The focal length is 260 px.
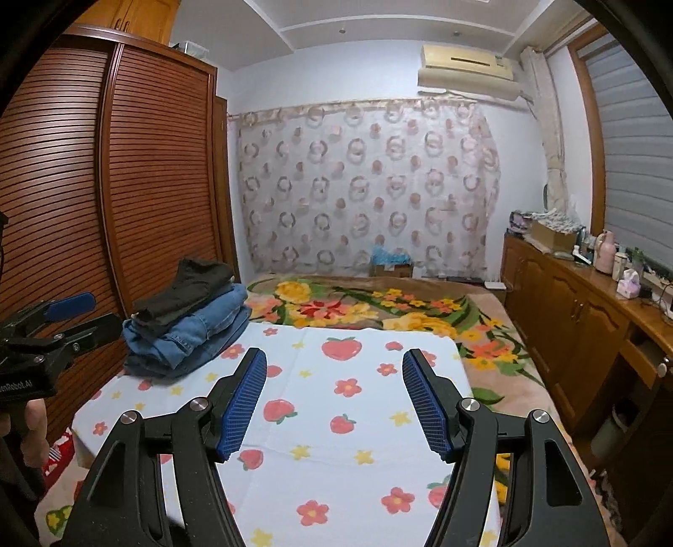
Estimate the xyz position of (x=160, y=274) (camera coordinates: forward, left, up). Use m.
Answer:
(0.950, 0.725, 0.064)

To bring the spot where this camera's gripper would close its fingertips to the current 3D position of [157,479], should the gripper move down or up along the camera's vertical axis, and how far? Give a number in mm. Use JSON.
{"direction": "down", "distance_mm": 25}

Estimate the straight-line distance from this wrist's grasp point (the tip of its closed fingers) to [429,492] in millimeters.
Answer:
239

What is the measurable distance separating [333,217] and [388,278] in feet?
2.766

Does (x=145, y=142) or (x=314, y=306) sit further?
(x=314, y=306)

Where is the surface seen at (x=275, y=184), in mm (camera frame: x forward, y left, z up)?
(2122, 480, 906)

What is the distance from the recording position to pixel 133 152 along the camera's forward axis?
2.280ft

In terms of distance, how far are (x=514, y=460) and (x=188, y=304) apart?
0.521 metres

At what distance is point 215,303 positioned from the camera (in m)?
0.505

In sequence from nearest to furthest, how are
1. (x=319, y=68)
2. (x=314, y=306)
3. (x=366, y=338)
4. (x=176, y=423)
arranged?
(x=176, y=423) < (x=366, y=338) < (x=314, y=306) < (x=319, y=68)

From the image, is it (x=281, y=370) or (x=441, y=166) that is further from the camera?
(x=441, y=166)

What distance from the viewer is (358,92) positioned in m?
1.693

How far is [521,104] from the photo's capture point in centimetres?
133.9

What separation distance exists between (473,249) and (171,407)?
2160mm

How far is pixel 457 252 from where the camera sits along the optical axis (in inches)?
76.72

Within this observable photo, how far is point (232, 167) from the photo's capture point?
210.6 cm

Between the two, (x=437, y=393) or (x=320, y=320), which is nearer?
(x=437, y=393)

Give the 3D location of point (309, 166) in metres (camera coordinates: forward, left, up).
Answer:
(2.003, 0.177, 1.011)

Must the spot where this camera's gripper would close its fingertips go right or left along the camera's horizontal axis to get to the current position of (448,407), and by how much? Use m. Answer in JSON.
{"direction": "right", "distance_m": 0.040}

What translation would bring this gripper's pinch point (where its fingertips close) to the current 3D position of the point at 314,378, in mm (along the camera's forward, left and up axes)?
(303, 29, -114)

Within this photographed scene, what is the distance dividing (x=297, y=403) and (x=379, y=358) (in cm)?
17.5

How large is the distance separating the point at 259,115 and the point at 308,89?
0.498 m

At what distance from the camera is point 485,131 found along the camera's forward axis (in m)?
1.545

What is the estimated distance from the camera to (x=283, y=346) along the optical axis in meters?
0.521

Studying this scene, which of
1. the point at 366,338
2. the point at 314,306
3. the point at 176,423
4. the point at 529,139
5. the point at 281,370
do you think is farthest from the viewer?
the point at 529,139

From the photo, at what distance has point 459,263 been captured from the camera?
1969mm

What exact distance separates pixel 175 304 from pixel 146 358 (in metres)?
0.132
